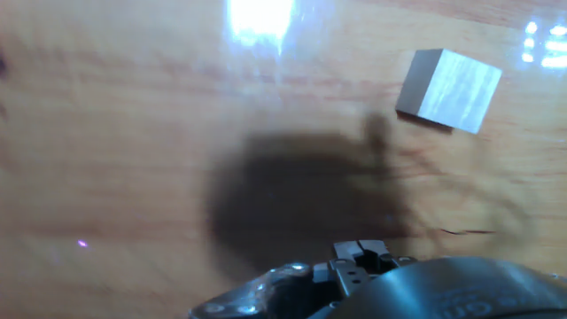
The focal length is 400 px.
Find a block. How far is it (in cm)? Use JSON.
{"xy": [452, 82], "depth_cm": 35.3}
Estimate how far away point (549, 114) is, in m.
0.42
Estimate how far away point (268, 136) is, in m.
0.41
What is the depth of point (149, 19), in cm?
37.8
